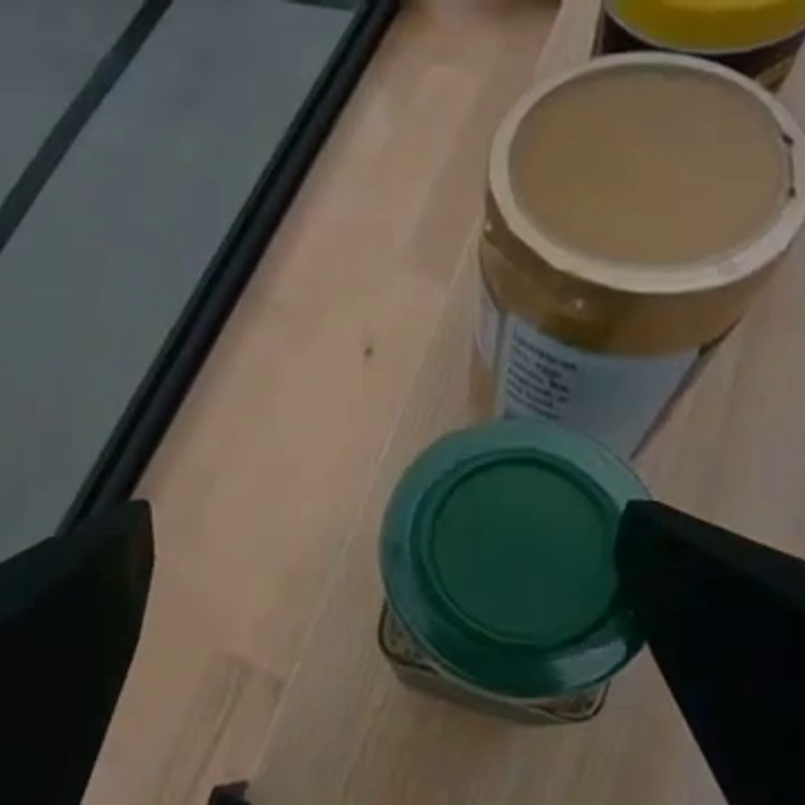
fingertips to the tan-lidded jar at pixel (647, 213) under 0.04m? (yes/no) no
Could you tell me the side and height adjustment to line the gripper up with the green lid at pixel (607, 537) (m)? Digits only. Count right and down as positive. (0.033, 0.001)
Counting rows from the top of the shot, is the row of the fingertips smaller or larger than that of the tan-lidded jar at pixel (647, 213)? larger
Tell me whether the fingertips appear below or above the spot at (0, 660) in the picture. above
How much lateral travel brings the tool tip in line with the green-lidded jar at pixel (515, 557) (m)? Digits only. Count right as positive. 0.019
